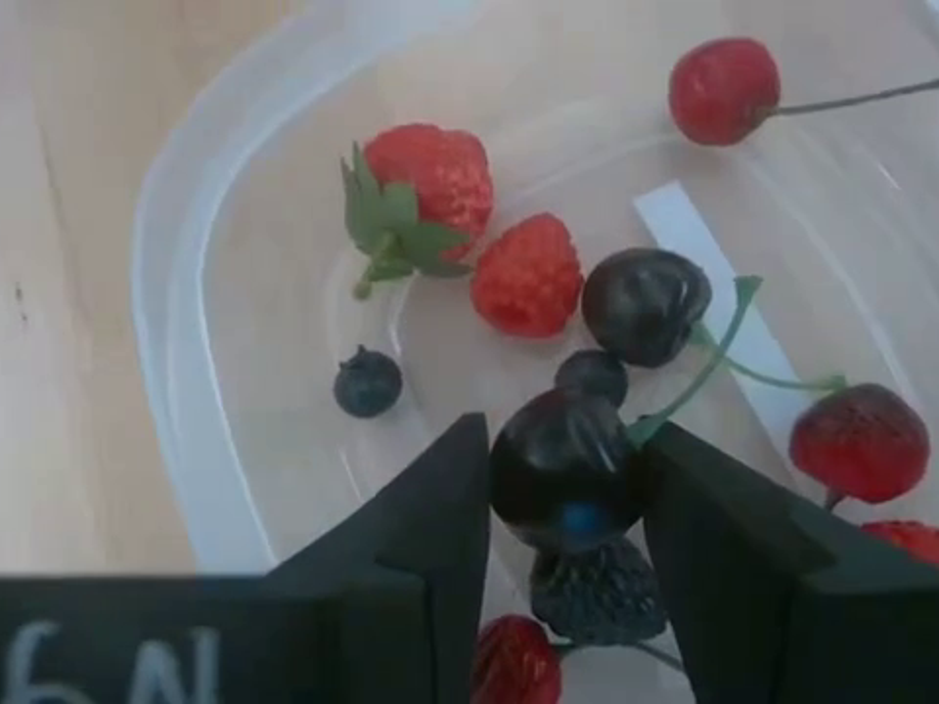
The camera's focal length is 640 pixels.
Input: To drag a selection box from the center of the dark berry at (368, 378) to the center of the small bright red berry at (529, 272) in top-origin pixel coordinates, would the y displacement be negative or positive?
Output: negative
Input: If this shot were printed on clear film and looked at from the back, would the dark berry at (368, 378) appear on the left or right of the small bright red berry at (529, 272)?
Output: right
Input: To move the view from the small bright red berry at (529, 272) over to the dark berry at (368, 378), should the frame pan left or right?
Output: left
